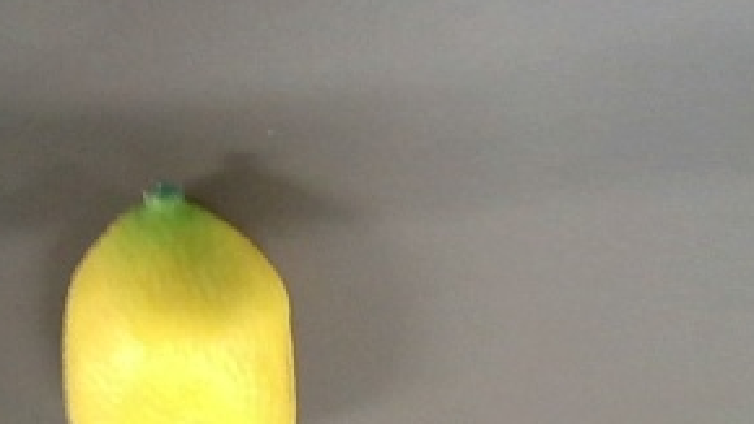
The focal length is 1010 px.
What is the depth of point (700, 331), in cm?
29.1
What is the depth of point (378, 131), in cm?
26.9
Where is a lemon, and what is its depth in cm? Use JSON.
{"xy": [178, 308], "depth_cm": 23.9}
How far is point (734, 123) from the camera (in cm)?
26.1
